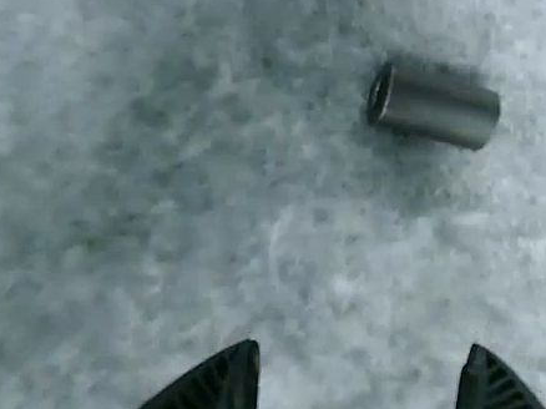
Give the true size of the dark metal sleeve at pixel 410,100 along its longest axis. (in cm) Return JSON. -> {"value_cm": 4}
